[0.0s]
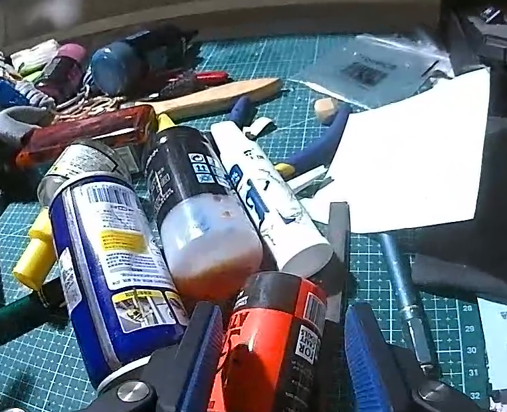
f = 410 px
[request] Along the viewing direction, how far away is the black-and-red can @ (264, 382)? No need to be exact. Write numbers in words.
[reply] one hundred twenty-two millimetres
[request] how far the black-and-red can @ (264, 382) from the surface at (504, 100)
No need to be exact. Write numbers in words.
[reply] two hundred twelve millimetres
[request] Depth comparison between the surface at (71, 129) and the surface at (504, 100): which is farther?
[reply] the surface at (71, 129)
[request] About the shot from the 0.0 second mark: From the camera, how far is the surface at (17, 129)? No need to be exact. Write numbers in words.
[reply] two hundred forty-two millimetres
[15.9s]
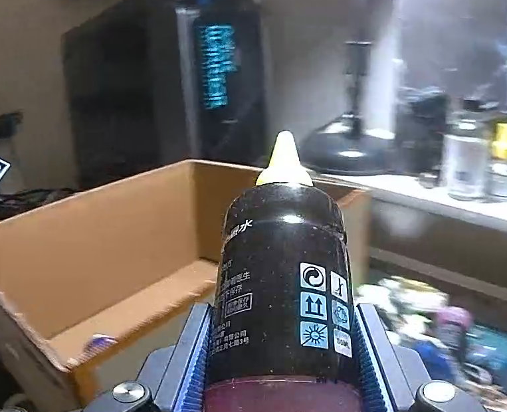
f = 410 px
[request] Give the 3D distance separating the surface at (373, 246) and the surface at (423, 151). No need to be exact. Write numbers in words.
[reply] one hundred eighty-four millimetres
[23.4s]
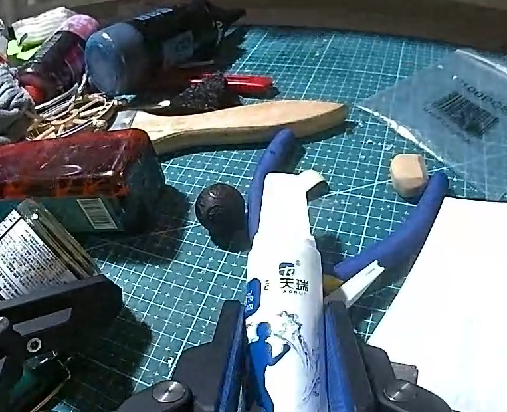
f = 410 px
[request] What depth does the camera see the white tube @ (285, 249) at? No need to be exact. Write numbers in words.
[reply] one hundred nineteen millimetres
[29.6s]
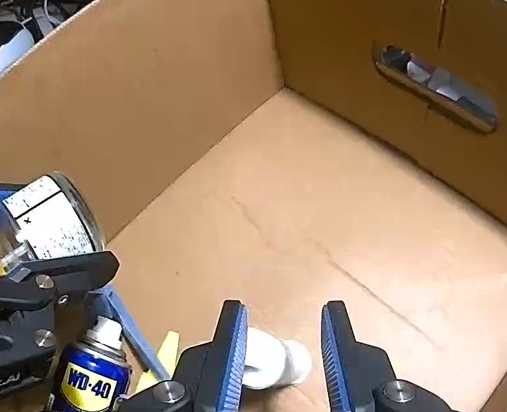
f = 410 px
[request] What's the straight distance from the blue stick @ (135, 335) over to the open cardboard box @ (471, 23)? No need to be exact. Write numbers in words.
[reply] two hundred fifty-five millimetres
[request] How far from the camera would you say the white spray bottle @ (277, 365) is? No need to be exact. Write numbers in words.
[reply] one hundred fifty-nine millimetres
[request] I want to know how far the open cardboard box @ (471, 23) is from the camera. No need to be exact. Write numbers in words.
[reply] one hundred fifty-eight millimetres
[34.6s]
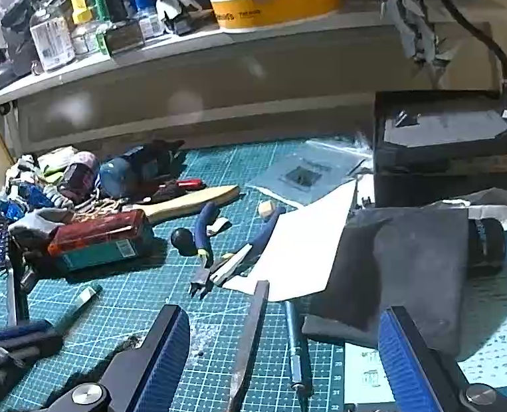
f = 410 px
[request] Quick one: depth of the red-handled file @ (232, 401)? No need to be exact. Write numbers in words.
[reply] two hundred twenty-four millimetres
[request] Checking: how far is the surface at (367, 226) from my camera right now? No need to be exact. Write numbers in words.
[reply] two hundred sixty-nine millimetres
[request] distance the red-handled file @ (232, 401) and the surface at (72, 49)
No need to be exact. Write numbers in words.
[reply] four hundred seventy-six millimetres
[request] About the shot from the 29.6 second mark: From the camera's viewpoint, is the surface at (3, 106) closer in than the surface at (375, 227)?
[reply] yes
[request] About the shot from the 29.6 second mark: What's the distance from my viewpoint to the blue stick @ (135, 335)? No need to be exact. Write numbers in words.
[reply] two hundred forty millimetres
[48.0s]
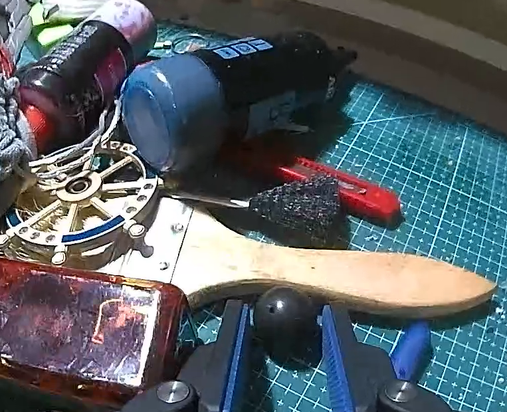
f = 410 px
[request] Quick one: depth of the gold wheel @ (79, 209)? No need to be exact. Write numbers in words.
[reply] one hundred thirty-eight millimetres
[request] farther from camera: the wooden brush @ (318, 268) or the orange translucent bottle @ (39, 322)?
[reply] the wooden brush
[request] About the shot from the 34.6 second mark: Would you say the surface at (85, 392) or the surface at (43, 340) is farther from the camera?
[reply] the surface at (43, 340)
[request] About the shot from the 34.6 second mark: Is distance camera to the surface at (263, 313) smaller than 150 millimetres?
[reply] no
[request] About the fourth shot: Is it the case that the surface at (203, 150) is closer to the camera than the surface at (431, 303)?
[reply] no
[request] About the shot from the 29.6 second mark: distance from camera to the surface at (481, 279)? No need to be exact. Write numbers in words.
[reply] two hundred twenty-three millimetres
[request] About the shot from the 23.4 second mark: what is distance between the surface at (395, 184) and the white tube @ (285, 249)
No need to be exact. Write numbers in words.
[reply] sixty-nine millimetres
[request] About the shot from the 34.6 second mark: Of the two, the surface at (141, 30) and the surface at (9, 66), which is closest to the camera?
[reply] the surface at (141, 30)
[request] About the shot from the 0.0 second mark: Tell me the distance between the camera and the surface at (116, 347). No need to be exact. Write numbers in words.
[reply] one hundred twenty-five millimetres
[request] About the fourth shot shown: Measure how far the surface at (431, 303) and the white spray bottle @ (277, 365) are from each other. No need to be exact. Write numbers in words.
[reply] one hundred seventeen millimetres
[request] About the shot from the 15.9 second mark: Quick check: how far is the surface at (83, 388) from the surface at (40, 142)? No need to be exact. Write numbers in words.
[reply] nine hundred forty-one millimetres
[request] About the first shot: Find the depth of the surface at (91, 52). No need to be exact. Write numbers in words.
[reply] four hundred nine millimetres
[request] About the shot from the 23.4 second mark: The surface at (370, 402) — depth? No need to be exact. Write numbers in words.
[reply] seventy-four millimetres
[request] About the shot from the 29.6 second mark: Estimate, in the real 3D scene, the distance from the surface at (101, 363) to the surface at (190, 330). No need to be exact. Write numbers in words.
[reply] sixty-three millimetres
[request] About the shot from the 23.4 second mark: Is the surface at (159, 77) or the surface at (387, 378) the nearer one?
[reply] the surface at (387, 378)
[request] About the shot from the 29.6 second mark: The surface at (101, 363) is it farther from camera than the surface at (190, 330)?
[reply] no
